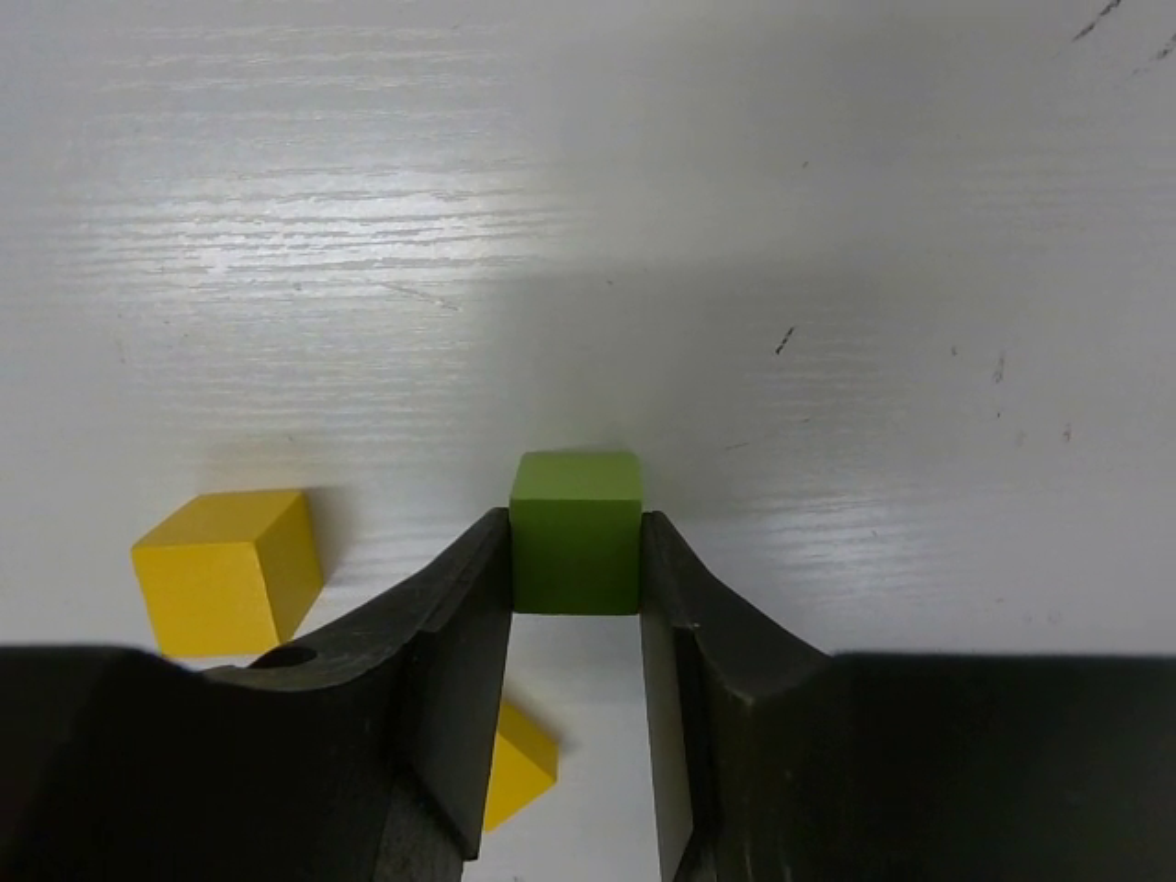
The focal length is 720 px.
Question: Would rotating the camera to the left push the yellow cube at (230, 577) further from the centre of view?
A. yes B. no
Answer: B

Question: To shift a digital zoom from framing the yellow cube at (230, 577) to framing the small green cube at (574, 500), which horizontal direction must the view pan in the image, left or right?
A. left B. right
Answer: B

